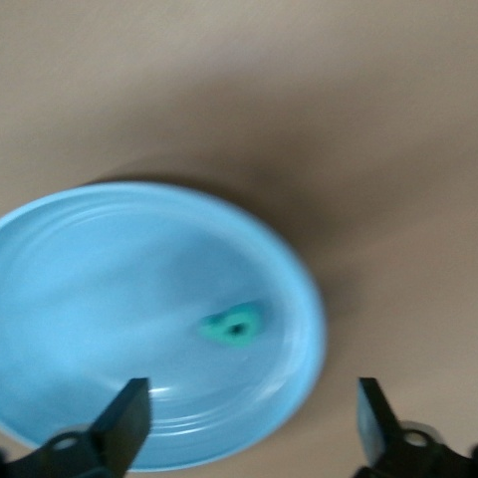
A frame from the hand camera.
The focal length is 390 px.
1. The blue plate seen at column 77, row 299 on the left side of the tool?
Yes.
